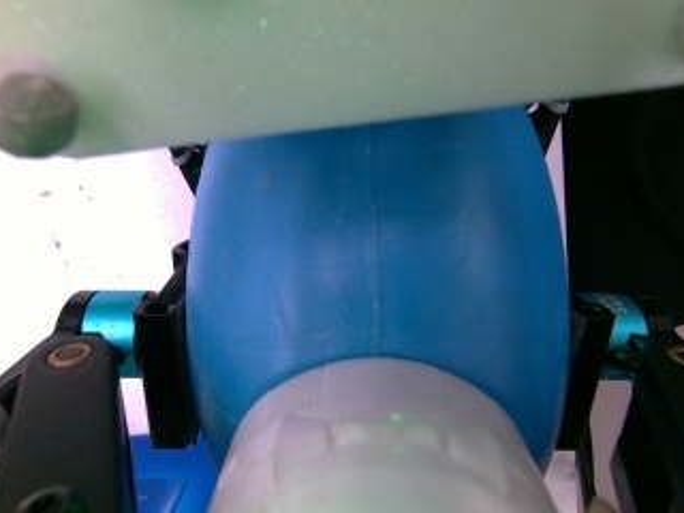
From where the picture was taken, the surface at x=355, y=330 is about 66 millimeters away.
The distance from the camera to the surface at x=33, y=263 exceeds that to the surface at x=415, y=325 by 211 millimeters.
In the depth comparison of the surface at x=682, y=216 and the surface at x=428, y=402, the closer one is the surface at x=428, y=402.
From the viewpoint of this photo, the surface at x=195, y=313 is 76 millimeters away.
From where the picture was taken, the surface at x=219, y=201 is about 76 millimeters away.
